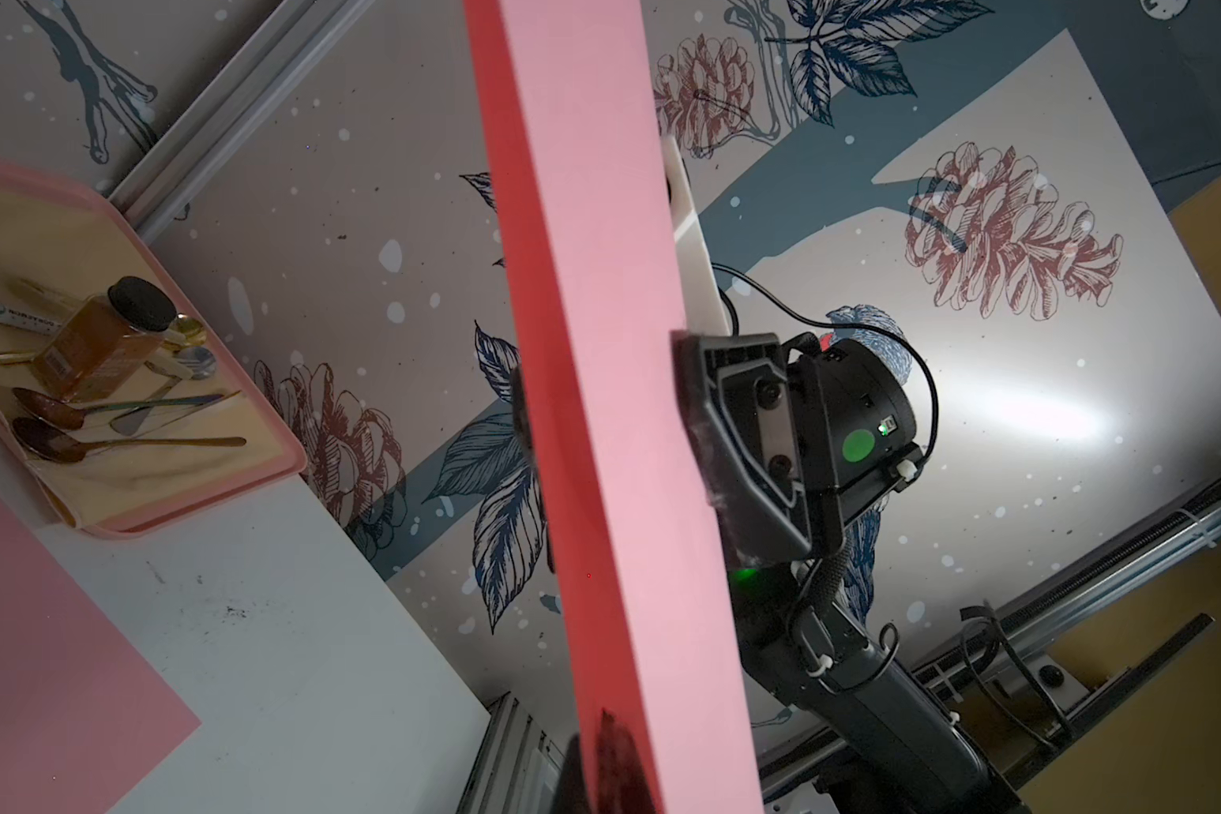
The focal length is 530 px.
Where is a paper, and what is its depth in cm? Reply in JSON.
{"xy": [10, 716], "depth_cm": 30.5}
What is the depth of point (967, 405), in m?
0.623
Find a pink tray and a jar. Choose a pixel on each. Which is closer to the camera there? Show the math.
Pink tray: pixel (47, 187), depth ≈ 54.6 cm
Jar: pixel (105, 341), depth ≈ 42.1 cm
Depths: 42.1 < 54.6
Closer: jar
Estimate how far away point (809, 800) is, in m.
0.387
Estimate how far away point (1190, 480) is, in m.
0.618
